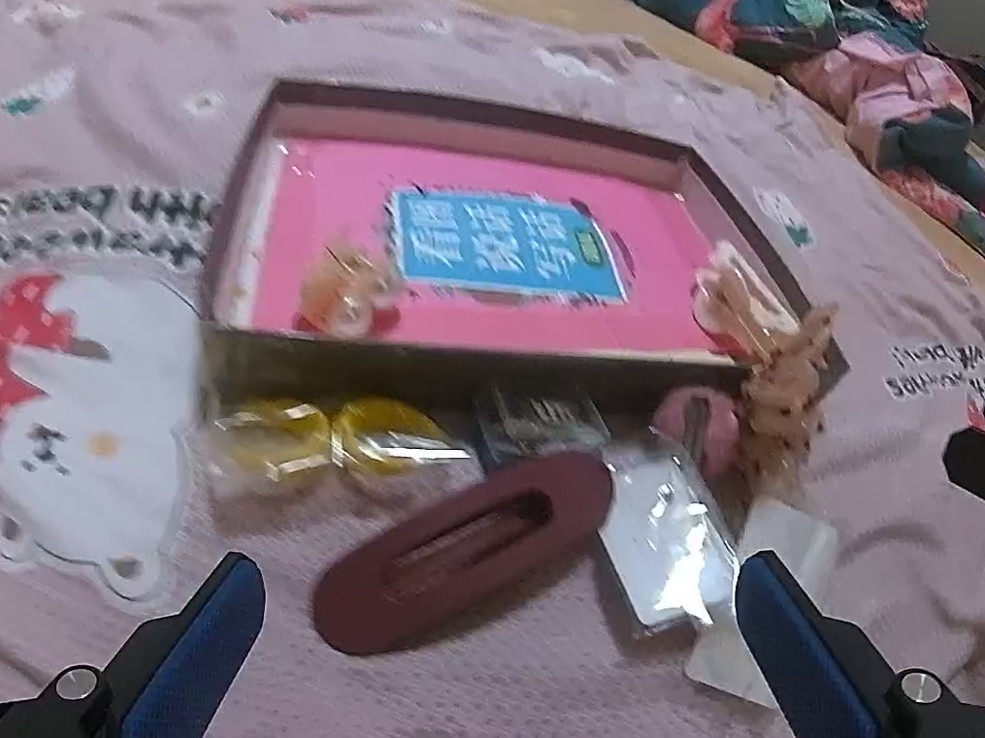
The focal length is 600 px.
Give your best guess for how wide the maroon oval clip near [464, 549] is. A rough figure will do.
3 cm.

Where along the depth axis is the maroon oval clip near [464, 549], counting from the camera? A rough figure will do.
18 cm.

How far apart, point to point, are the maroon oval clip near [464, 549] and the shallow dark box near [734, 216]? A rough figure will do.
31 cm.

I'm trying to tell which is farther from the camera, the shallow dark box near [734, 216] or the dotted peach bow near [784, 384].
The shallow dark box.

